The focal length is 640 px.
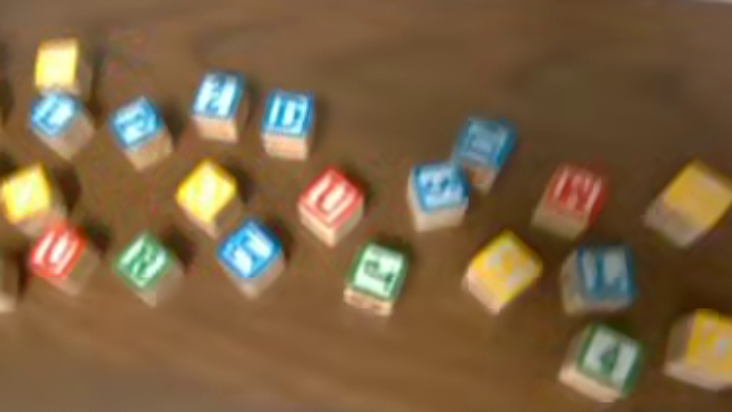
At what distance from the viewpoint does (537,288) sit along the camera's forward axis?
1.347ft

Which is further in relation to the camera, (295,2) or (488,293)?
(295,2)

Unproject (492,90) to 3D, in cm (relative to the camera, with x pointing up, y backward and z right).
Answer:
(8.0, -47.0, 8.7)

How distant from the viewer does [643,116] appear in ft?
1.515

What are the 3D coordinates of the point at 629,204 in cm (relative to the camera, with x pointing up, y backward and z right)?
(0.0, -43.5, 16.7)

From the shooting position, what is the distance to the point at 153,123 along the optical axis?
1.389 ft

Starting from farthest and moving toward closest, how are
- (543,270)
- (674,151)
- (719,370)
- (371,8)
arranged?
1. (371,8)
2. (674,151)
3. (543,270)
4. (719,370)

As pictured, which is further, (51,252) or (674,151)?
(674,151)

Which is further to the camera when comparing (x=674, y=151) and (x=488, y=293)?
(x=674, y=151)

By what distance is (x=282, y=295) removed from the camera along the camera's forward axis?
0.406 m

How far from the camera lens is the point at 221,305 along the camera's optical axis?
403mm

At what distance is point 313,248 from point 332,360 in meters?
0.075

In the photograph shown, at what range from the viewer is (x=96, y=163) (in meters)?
0.446

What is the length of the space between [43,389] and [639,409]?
1.191 ft

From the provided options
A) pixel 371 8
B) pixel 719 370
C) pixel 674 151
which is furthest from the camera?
pixel 371 8

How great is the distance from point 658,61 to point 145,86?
1.212ft

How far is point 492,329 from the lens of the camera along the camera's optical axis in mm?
399

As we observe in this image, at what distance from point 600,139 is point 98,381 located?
1.209 feet

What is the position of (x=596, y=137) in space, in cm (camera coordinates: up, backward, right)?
(4.5, -45.5, 15.2)

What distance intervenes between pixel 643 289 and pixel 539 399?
3.74 inches

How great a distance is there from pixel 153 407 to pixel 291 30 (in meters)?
0.296

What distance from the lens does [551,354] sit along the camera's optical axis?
39.3 cm

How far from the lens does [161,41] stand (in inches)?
19.31
